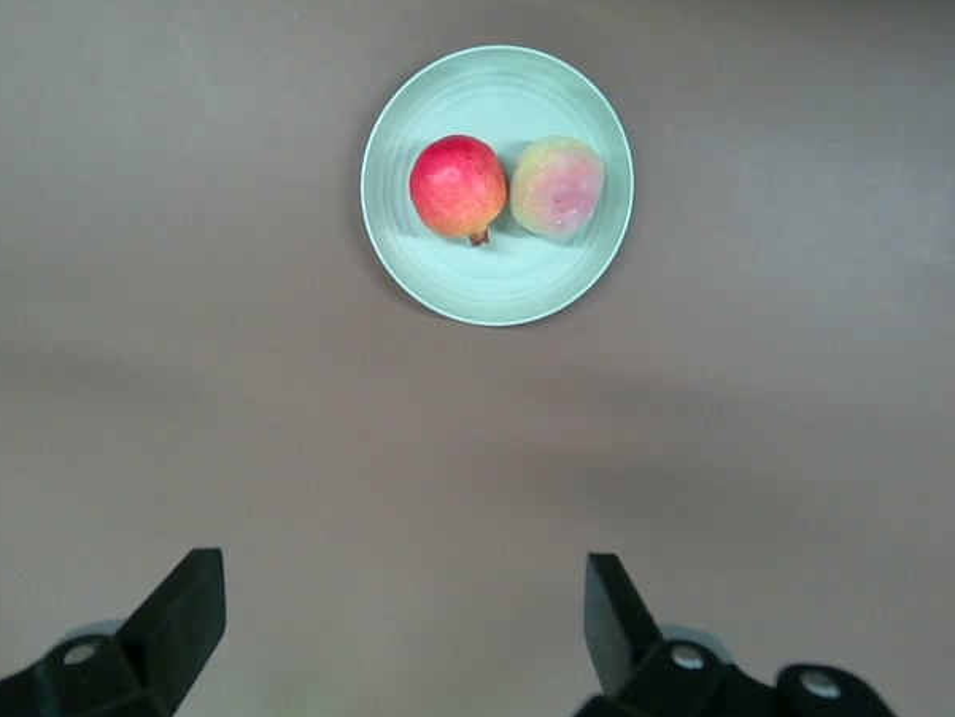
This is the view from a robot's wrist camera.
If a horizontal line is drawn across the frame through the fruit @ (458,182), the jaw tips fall below it.
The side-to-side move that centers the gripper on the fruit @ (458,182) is 0.019 metres right.
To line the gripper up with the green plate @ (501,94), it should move 0.056 metres right and 0.224 metres up.
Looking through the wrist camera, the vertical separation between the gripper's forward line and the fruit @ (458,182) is 0.144 metres up.
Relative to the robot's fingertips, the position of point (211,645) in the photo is lower.
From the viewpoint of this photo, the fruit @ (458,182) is 0.454 metres away.
